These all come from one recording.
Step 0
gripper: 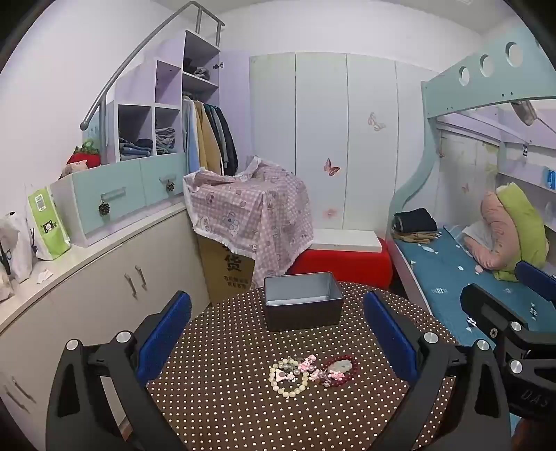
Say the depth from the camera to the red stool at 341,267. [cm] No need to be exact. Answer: 145 cm
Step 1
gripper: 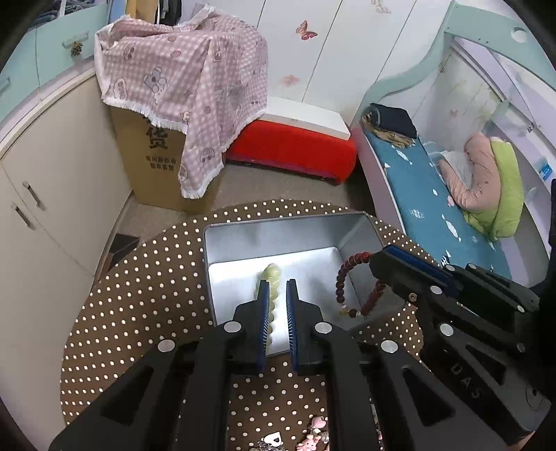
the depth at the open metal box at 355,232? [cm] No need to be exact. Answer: 20 cm
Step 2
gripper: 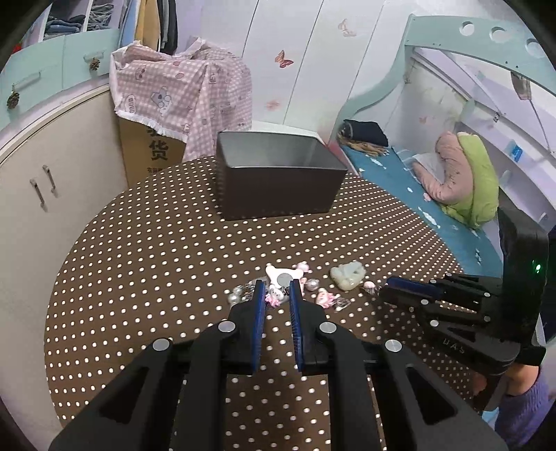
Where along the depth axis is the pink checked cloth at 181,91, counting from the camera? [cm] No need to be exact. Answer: 59 cm
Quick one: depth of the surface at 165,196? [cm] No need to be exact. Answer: 24 cm
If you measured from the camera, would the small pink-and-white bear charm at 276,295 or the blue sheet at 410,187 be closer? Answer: The small pink-and-white bear charm
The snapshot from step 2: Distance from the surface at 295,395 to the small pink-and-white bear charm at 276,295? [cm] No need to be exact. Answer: 8 cm
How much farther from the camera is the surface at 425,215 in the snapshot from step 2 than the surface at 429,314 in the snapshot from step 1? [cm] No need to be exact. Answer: 89 cm
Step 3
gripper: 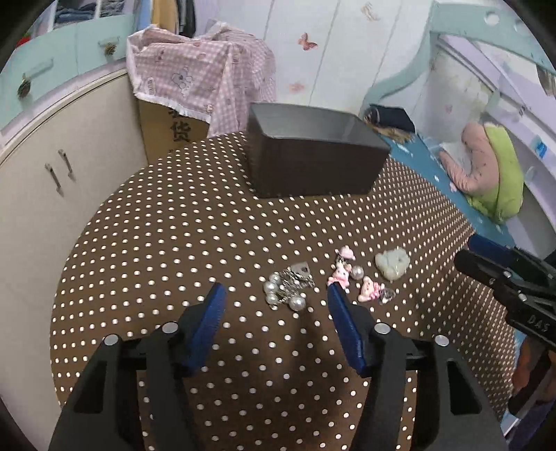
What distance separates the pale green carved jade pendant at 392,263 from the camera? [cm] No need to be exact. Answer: 17 cm
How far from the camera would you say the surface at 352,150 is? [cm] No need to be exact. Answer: 19 cm
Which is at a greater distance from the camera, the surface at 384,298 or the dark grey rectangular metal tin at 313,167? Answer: The dark grey rectangular metal tin at 313,167
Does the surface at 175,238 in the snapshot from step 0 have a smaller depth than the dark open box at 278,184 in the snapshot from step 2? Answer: No
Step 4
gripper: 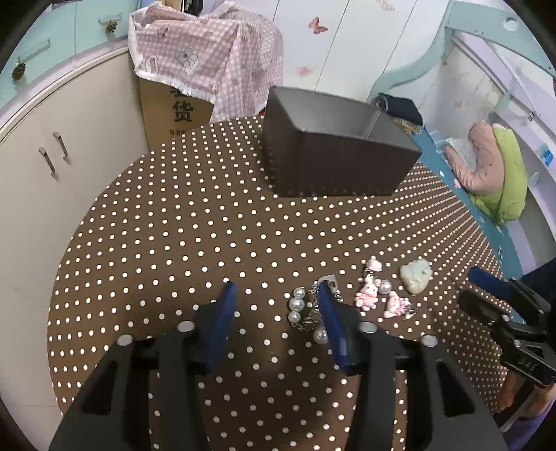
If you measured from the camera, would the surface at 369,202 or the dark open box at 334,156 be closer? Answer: The dark open box at 334,156
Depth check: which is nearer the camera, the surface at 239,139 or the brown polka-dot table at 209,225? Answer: The brown polka-dot table at 209,225
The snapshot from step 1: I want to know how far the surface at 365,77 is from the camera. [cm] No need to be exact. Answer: 101 cm
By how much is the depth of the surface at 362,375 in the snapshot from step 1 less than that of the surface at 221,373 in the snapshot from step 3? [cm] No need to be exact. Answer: 6 cm
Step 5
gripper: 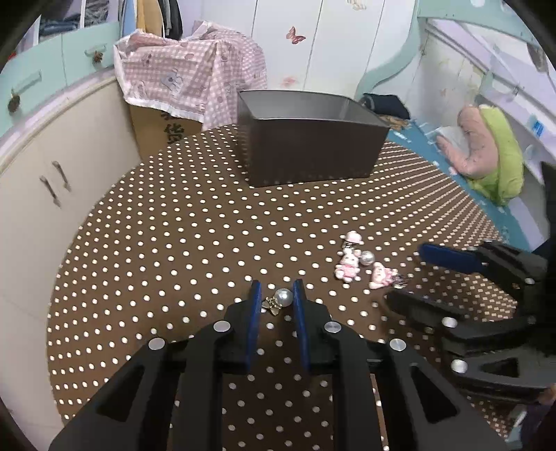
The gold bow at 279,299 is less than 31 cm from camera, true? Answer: Yes
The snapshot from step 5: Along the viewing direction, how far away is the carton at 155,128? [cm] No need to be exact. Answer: 75 cm
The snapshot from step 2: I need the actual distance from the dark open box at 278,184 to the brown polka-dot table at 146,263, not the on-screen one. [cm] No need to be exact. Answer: 15 cm
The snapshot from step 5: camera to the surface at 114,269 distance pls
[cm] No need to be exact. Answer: 13 cm
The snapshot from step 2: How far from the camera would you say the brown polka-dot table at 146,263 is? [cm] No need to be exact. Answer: 17 cm
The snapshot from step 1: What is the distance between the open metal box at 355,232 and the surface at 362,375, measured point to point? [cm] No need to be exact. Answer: 16 cm
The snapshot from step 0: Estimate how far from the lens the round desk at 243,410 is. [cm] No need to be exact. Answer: 23 cm
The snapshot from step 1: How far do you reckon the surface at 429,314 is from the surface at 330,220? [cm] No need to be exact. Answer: 12 cm
